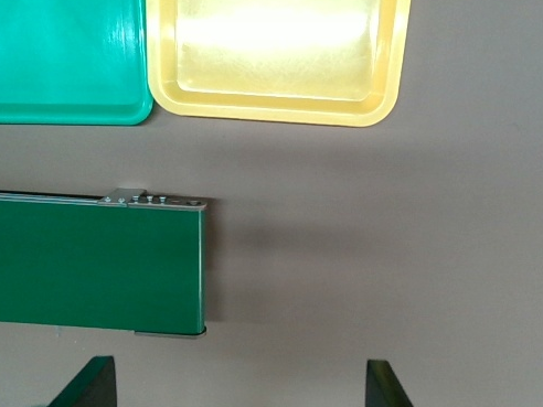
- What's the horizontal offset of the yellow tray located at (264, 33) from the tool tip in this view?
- 4 millimeters to the right
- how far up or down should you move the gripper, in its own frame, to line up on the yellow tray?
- 219 millimeters up
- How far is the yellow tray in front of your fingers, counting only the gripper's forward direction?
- 323 millimeters
